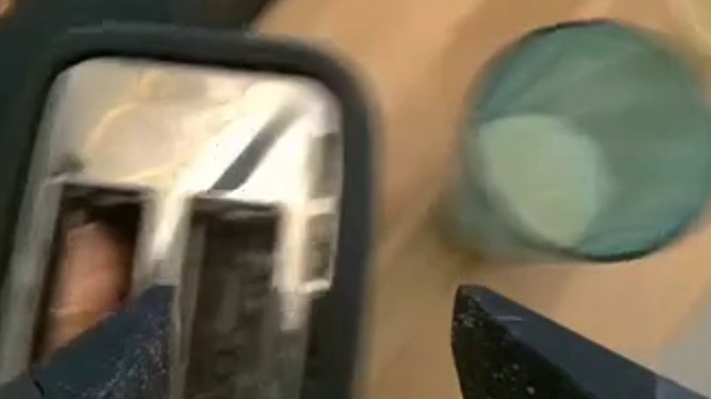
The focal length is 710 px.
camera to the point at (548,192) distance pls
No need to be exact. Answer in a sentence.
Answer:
The point at (548,192) appears at a camera distance of 34 cm.
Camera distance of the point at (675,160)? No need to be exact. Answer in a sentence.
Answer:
The camera sees the point at (675,160) at a depth of 29 cm.
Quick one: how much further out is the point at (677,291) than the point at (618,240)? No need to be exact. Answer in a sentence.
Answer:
The extra depth of the point at (677,291) over the point at (618,240) is 13 cm.
